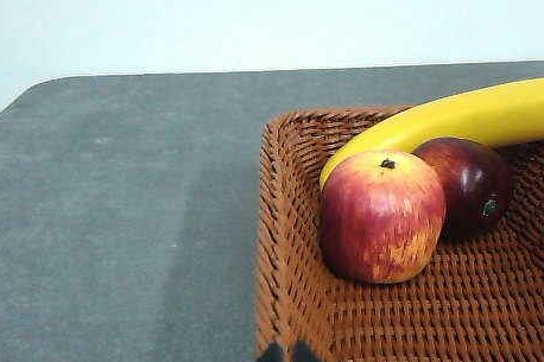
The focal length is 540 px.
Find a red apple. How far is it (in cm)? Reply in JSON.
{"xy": [383, 201], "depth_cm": 27.7}
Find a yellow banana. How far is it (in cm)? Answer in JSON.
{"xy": [538, 108], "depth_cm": 33.4}
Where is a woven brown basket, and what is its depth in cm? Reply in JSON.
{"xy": [510, 361], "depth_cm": 26.8}
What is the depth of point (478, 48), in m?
0.710
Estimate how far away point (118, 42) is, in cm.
67.9
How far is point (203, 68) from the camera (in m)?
0.704
